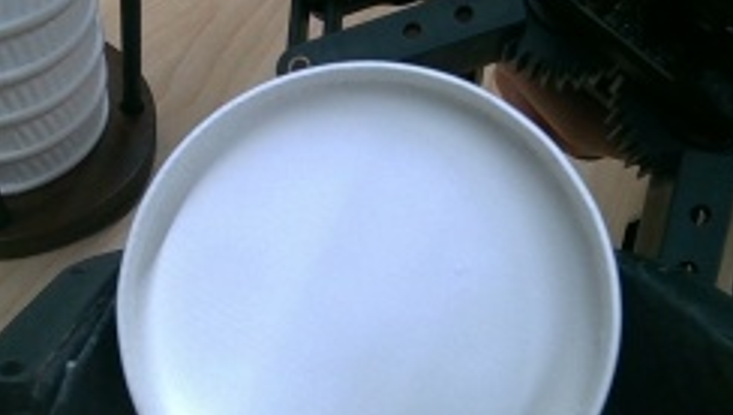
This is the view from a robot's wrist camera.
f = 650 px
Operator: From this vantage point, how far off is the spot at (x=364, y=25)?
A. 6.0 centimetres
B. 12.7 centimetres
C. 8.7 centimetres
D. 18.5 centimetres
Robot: B. 12.7 centimetres
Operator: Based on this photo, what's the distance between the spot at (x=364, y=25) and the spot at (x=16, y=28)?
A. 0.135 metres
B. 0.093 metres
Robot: B. 0.093 metres
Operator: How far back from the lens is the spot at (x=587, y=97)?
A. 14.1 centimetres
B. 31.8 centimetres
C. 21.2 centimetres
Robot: A. 14.1 centimetres
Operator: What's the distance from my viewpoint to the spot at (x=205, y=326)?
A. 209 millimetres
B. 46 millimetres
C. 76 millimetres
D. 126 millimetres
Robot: C. 76 millimetres
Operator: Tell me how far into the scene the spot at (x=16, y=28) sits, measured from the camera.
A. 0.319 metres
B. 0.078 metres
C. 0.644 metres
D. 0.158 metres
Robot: D. 0.158 metres
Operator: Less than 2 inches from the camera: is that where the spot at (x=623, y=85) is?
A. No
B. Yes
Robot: A. No
